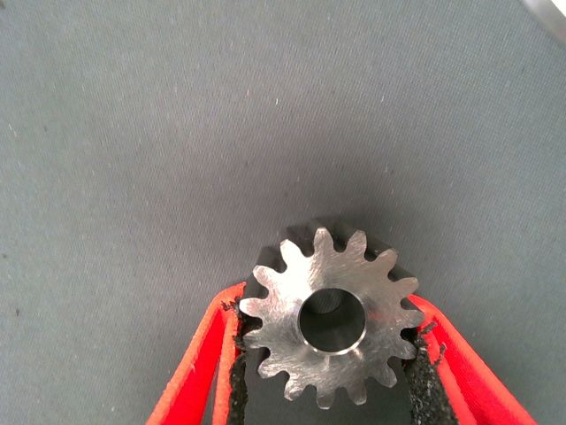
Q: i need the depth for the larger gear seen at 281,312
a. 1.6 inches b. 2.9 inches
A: b.
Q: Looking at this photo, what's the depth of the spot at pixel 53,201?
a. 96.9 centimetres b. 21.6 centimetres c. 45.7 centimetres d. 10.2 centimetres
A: d.
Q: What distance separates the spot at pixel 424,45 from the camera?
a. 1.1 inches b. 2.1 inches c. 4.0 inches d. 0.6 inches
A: c.
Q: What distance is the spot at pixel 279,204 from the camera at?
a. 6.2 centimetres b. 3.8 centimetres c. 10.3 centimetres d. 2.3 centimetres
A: c.
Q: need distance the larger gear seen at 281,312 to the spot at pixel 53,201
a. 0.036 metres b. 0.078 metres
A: b.
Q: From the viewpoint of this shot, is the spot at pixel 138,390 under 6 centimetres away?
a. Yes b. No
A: b.
